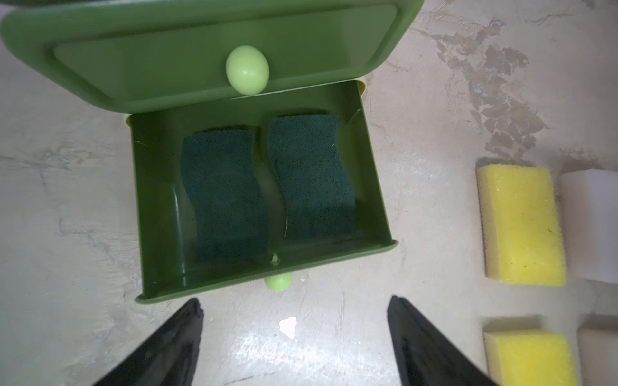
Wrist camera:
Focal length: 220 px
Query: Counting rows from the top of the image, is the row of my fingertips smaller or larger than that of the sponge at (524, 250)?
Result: The row number is larger for the fingertips.
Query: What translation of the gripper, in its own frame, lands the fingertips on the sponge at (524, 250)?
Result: It's 22.8 cm right, 6.3 cm down and 10.5 cm forward.
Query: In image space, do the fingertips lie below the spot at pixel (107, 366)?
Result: No.
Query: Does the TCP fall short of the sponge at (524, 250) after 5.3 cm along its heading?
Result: Yes.
